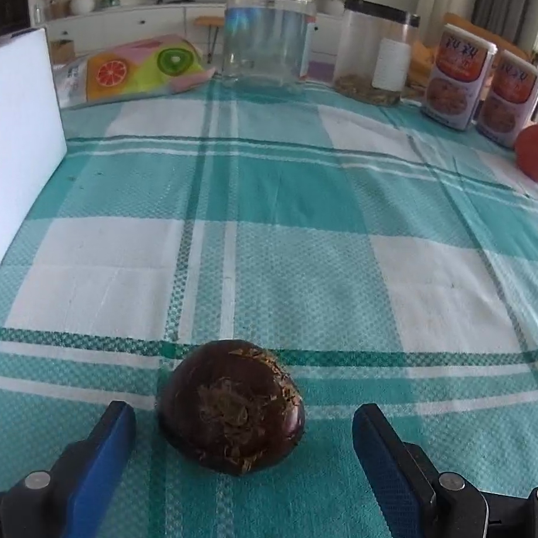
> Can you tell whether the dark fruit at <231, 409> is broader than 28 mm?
yes
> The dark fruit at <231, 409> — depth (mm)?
roughly 102 mm
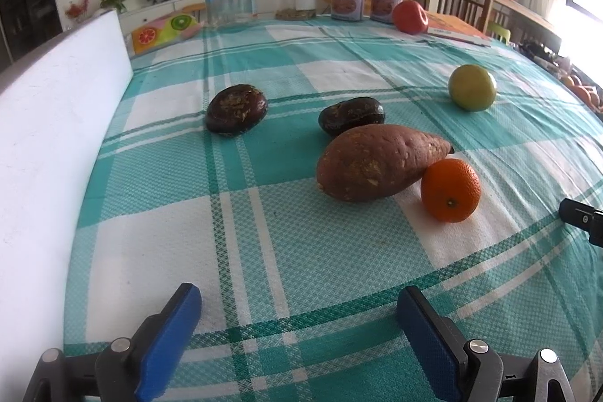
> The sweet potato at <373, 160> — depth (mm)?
roughly 123 mm
